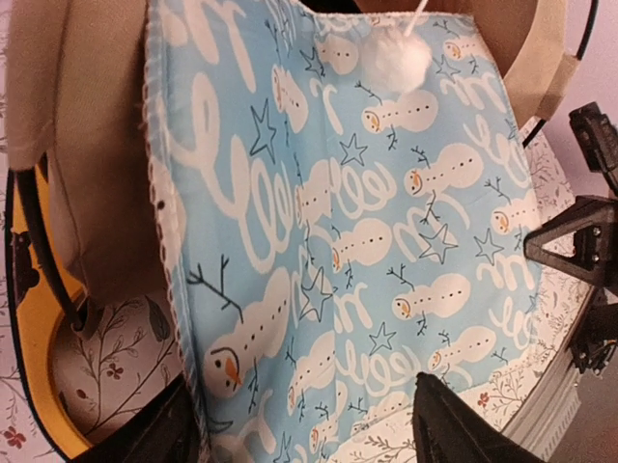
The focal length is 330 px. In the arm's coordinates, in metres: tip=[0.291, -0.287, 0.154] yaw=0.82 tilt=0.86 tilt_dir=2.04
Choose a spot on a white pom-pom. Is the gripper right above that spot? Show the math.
White pom-pom: pixel (396, 57)
Spot straight below the gripper: (280, 382)
Error right in the image ~ 0.084 m
Error up in the image ~ 0.209 m
Image right, in the arm's axes = (cos(yaw), sin(yaw)) = (cos(0.82), sin(0.82)) = (0.682, 0.731)
Image up, in the arm's axes = (-sin(yaw), cos(yaw)) = (-0.731, 0.682)
Move = error right * image right + error up * image up = 0.084 * (0.682, 0.731) + 0.209 * (-0.731, 0.682) = (-0.095, 0.204) m
Goal = tip + move = (0.291, -0.287) + (-0.095, 0.204) = (0.196, -0.083) m
Length of the move = sqrt((-0.095)**2 + 0.204**2) = 0.225 m
Lined up (within 0.02 m)? 0.225 >= 0.02, so no
